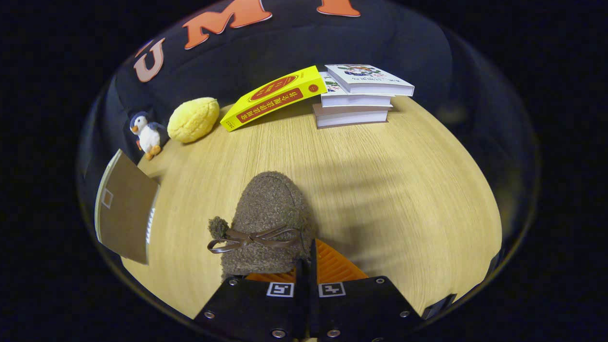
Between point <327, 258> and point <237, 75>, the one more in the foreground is point <327, 258>.
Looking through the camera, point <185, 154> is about 358mm away.
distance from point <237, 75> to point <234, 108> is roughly 242mm
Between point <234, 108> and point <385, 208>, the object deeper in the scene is point <234, 108>.
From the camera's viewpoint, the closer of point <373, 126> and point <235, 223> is point <235, 223>.
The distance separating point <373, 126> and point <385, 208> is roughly 202mm.
